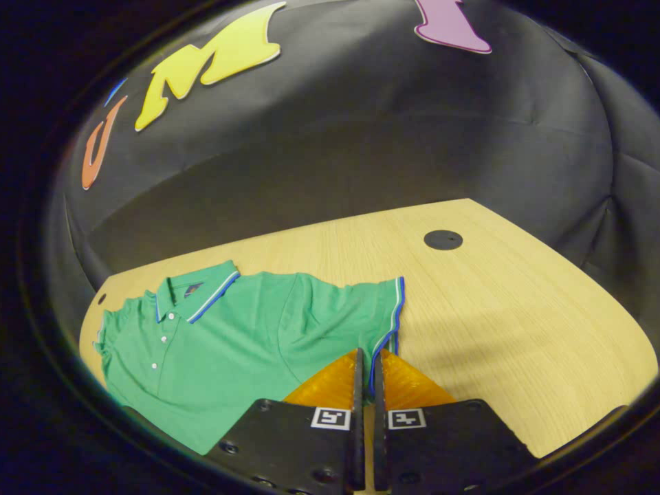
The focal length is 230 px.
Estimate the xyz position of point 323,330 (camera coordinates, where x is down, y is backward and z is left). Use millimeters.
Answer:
(78, -174, 8)

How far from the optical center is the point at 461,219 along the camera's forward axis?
30.3 cm

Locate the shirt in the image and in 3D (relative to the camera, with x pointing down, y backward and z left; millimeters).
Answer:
(233, 330), at (94, -200, 105)

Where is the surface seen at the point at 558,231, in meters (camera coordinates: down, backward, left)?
(-0.049, -0.289, -0.499)

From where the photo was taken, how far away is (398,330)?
6.53 inches

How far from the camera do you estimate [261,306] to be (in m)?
0.224

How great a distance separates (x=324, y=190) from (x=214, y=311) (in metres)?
0.263

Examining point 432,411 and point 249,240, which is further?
point 249,240

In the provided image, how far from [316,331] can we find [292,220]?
0.866ft

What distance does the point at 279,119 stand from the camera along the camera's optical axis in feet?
0.870

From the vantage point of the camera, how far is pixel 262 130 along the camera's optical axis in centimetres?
27.4

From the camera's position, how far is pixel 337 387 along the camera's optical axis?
3.51 inches

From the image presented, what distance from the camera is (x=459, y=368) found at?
4.64 inches

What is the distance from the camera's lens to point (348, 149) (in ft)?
1.000

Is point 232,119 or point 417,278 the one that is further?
point 232,119

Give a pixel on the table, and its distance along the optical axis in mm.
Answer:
(515, 309), 139 mm

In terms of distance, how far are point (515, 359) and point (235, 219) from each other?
0.448 m

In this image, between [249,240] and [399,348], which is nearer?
[399,348]

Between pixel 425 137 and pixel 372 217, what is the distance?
183mm
